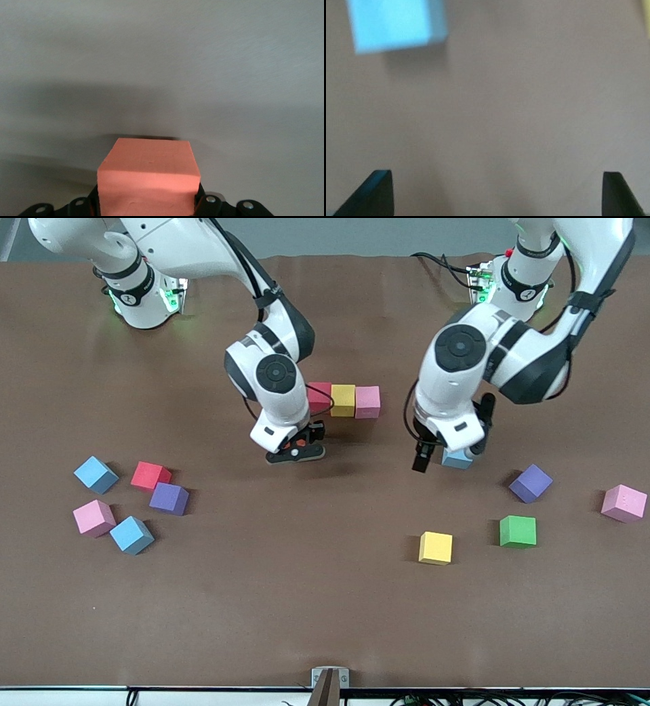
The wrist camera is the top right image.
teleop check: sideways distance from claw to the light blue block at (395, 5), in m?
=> left 0.087
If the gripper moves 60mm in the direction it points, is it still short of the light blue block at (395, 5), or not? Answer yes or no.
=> Yes.
